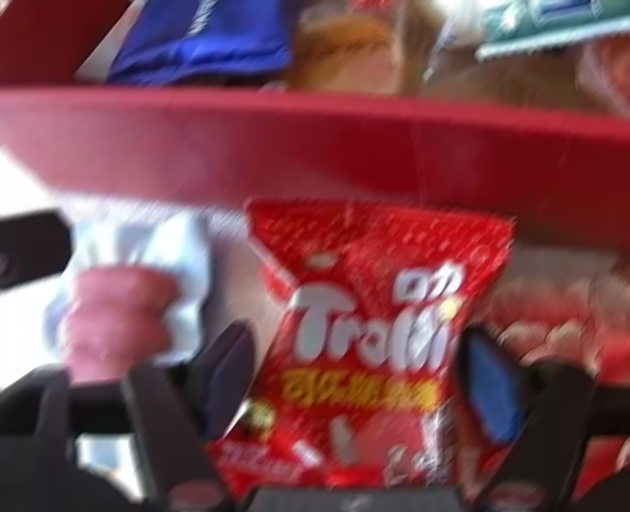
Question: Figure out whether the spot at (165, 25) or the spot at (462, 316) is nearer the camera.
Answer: the spot at (462, 316)

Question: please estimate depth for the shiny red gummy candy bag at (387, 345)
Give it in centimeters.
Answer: roughly 13.6 cm

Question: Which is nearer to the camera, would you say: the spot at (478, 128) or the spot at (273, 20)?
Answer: the spot at (478, 128)

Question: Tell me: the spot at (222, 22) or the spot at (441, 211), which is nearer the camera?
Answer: the spot at (441, 211)

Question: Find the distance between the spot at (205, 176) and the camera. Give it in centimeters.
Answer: roughly 17.0 cm

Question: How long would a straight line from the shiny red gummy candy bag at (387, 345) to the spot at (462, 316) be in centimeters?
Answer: roughly 2.0 cm

